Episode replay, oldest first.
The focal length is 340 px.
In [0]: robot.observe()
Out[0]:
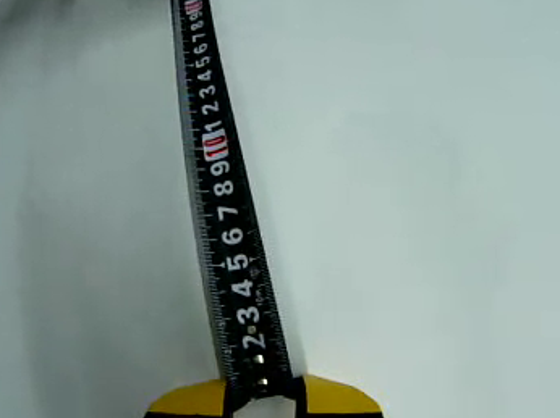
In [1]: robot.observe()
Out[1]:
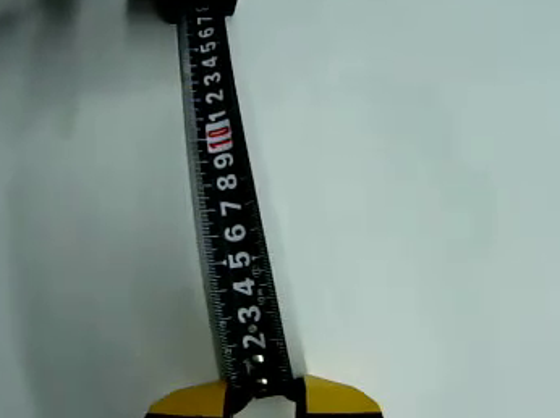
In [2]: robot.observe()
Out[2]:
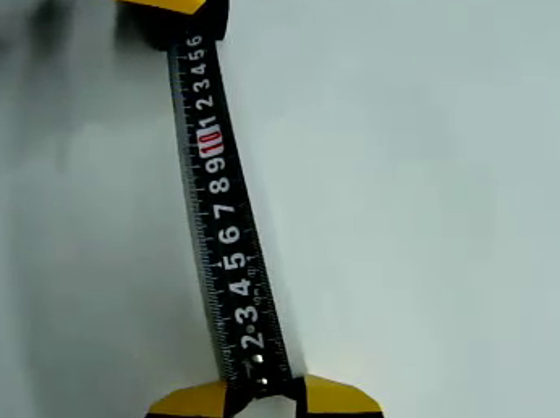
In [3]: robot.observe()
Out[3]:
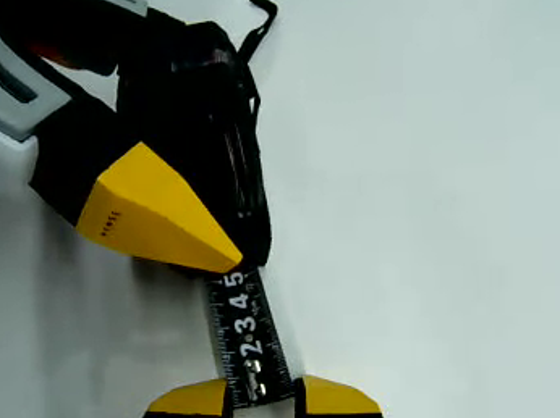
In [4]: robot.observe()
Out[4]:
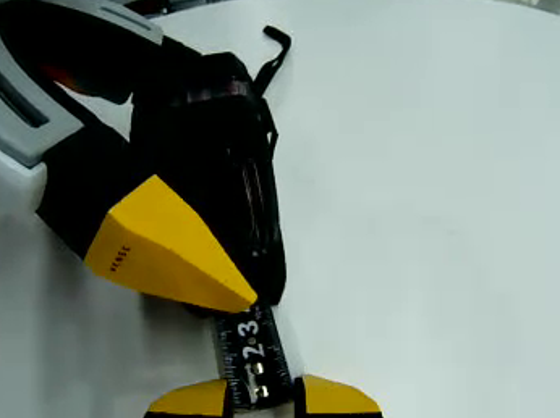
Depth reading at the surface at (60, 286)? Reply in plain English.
The surface at (60, 286) appears at a camera distance of 157mm.
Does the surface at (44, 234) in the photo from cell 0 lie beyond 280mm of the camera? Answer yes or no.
no
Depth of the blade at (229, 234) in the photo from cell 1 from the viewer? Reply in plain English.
The depth of the blade at (229, 234) in the photo from cell 1 is 124mm.
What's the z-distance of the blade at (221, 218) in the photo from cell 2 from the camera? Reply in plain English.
The camera is separated from the blade at (221, 218) in the photo from cell 2 by 127mm.
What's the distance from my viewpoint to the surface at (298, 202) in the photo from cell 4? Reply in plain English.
Measured from the camera, the surface at (298, 202) in the photo from cell 4 is 178mm away.
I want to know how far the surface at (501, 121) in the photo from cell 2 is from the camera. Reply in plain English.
The camera sees the surface at (501, 121) in the photo from cell 2 at a depth of 168mm.
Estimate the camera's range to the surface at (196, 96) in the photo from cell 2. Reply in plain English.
The surface at (196, 96) in the photo from cell 2 lies at roughly 143mm from the camera.
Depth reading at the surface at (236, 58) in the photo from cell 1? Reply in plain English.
The camera sees the surface at (236, 58) in the photo from cell 1 at a depth of 155mm.
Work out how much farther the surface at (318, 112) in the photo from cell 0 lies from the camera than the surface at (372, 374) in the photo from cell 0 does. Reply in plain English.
The depth gap between the surface at (372, 374) in the photo from cell 0 and the farther surface at (318, 112) in the photo from cell 0 is 31mm.
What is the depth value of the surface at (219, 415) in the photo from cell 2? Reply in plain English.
The surface at (219, 415) in the photo from cell 2 is at a depth of 77mm.
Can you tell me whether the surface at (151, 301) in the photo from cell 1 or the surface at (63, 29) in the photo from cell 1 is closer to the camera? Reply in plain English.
Of the surface at (151, 301) in the photo from cell 1 and the surface at (63, 29) in the photo from cell 1, the camera is closer to the surface at (151, 301) in the photo from cell 1.
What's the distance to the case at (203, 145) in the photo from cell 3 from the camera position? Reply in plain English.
The case at (203, 145) in the photo from cell 3 appears at a camera distance of 114mm.
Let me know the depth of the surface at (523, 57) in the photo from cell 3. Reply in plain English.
The photo places the surface at (523, 57) in the photo from cell 3 at a depth of 243mm.
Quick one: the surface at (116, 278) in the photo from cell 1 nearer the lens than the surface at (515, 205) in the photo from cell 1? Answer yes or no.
yes
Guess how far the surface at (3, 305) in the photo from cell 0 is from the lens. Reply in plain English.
The distance from the camera to the surface at (3, 305) in the photo from cell 0 is 127mm.
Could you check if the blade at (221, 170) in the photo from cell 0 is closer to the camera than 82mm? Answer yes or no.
no
